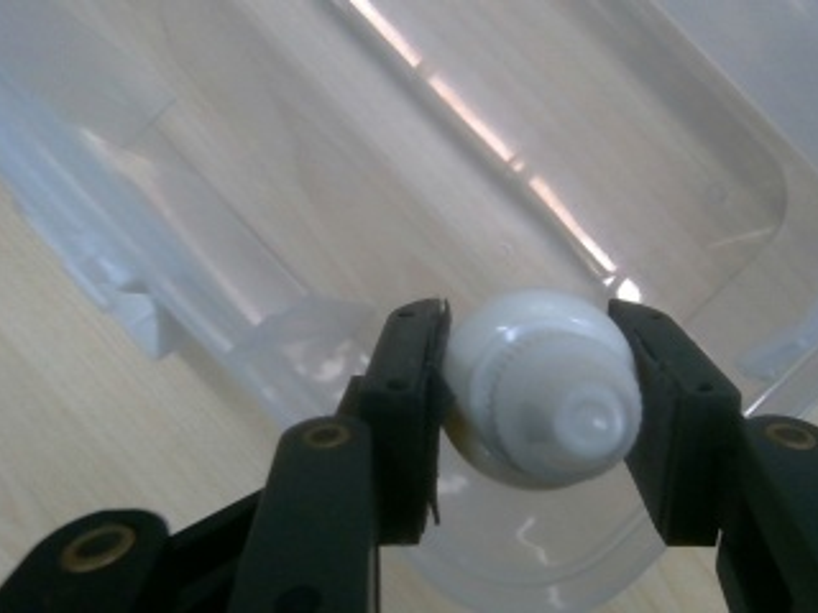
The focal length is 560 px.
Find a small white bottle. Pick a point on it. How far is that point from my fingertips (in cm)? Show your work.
Where the fingertips would meet: at (515, 338), depth ~ 11.2 cm
Small white bottle: at (538, 371), depth ~ 7.5 cm
Ahead = object depth - fingertip depth = 7.5 - 11.2 = -3.7 cm
Right of the fingertips ~ 0.0 cm
Down from the fingertips ~ 0.2 cm
Total distance = sqrt(ahead**2 + right**2 + down**2) = sqrt((-3.7)**2 + 0.0**2 + 0.2**2) = 3.7 cm
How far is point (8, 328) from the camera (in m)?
0.229
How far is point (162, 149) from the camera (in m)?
0.229
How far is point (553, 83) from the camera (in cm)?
22.9
